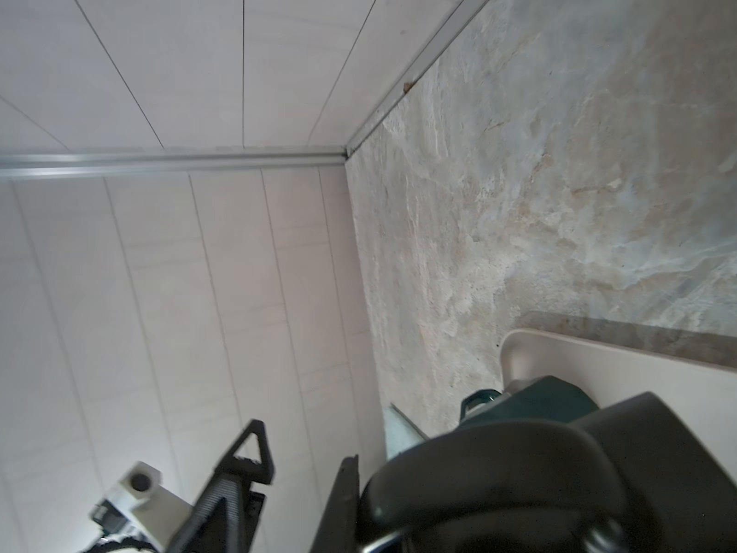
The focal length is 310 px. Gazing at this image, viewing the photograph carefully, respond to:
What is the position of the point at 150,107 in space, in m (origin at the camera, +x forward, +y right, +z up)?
(0.448, -0.295, 0.213)

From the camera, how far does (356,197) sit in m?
0.64

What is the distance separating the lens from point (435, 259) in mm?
410

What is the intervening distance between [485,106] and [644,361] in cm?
23.9

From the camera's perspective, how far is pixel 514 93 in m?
0.27

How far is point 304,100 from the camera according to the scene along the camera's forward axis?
19.13 inches

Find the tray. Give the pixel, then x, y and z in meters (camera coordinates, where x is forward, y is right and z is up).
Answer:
(671, 383), at (0.184, 0.192, -0.063)

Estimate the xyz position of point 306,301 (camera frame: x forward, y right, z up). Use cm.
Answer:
(71.1, -14.1, -5.6)

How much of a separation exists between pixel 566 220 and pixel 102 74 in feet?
1.63

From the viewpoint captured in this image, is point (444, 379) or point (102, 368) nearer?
point (444, 379)

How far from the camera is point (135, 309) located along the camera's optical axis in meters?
0.60

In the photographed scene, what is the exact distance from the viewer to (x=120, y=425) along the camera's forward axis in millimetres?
585

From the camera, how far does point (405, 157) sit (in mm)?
447

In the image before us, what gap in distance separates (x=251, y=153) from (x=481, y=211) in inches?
19.75

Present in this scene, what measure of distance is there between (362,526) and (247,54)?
44.3 centimetres

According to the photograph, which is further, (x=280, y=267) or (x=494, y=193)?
(x=280, y=267)

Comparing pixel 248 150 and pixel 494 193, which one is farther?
pixel 248 150

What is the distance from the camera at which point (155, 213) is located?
23.87 inches
